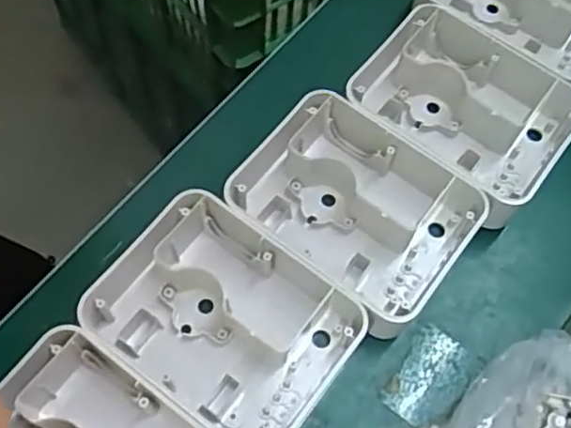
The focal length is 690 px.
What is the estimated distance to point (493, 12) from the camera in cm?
49.1

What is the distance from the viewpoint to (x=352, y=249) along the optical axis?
41.4 centimetres

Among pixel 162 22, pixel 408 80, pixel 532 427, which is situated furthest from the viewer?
pixel 162 22

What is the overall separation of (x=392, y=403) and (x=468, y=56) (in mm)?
230

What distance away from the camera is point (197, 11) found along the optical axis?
71.9 centimetres

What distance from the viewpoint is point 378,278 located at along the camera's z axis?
407 mm

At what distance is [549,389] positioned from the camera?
0.352 metres

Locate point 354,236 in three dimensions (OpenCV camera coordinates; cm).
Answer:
(4.2, 1.4, 41.4)

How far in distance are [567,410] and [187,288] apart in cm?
21.4

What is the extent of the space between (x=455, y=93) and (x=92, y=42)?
3.055 ft

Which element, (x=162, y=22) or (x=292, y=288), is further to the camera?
(x=162, y=22)

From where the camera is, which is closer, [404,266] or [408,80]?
[404,266]

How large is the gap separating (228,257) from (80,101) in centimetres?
108.2

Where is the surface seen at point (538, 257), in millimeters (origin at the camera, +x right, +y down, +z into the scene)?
(154, 27, 418)

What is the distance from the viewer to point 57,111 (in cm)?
137.6

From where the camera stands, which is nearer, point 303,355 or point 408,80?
point 303,355

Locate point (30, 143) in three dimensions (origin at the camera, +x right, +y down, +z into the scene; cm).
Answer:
(-50.0, -13.9, 135.4)

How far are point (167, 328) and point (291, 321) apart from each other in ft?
0.238

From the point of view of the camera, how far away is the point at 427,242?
41.5 cm

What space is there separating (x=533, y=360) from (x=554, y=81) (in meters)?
0.181

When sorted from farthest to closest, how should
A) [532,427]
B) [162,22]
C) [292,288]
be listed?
[162,22], [292,288], [532,427]

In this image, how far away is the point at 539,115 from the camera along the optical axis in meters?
0.445

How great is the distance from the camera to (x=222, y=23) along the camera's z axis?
0.680 meters
